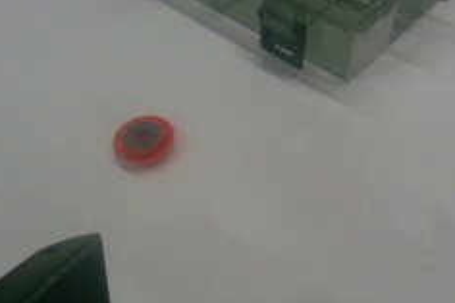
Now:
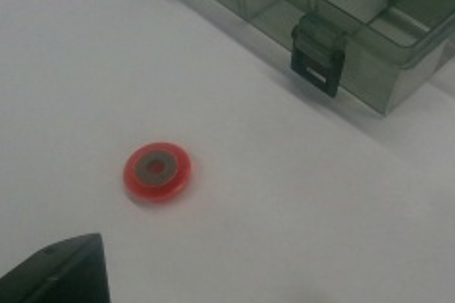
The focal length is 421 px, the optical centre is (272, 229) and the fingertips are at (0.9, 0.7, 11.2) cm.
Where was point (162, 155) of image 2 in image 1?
[148, 126]
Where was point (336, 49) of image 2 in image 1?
[297, 22]
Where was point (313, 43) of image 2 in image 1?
[277, 19]
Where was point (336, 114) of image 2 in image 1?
[304, 84]
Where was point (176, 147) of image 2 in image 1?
[160, 119]
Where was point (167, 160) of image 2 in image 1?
[153, 130]
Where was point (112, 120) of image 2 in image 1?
[101, 101]
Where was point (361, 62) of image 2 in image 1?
[322, 33]
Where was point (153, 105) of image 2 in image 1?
[138, 86]
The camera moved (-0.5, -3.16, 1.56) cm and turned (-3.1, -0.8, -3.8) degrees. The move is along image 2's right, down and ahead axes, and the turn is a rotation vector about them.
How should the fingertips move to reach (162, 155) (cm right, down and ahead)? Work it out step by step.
Match in image 1: (148, 126)
Lens distortion: small
With the camera's turn undone = (148, 126) rotated by (3.1, 0.8, 3.8) degrees = (160, 94)
Parallax in y = 94 - 155 = -61 px
Pixels from centre = 94 - 229 = -135 px
Depth = (focal length · move down - pixels from centre · move ahead) / parallax = (421 · (-3.16) - (-135) · 1.56) / (-61) = (-1330.36 - (-210.6)) / (-61) = -1119.76 / (-61) = 18.4 cm
Right of the camera = (x - centre x) · depth / focal length = (162 - 272) · 18.4 / 421 = -4.8 cm
Down from the camera = (y - centre y) · depth / focal length = (155 - 229) · 18.4 / 421 = -3.2 cm
From the fingertips = (right, down, depth) - fingertips = (-4.8, -3.2, 18.4) - (0.9, 0.7, 11.2) = (-5.7, -3.9, 7.2) cm
Between the fingers? no
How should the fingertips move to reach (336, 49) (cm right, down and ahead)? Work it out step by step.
Match in image 1: (297, 22)
Lens distortion: small
With the camera's turn undone = (297, 22) rotated by (3.1, 0.8, 3.8) degrees = (319, -5)
Parallax in y = -5 - 49 = -54 px
Pixels from centre = -5 - 229 = -234 px
Depth = (focal length · move down - pixels from centre · move ahead) / parallax = (421 · (-3.16) - (-234) · 1.56) / (-54) = (-1330.36 - (-365.04)) / (-54) = -965.32 / (-54) = 17.9 cm
Right of the camera = (x - centre x) · depth / focal length = (336 - 272) · 17.9 / 421 = 2.7 cm
Down from the camera = (y - centre y) · depth / focal length = (49 - 229) · 17.9 / 421 = -7.7 cm
From the fingertips = (right, down, depth) - fingertips = (2.7, -7.7, 17.9) - (0.9, 0.7, 11.2) = (1.8, -8.4, 6.7) cm
Between the fingers? no
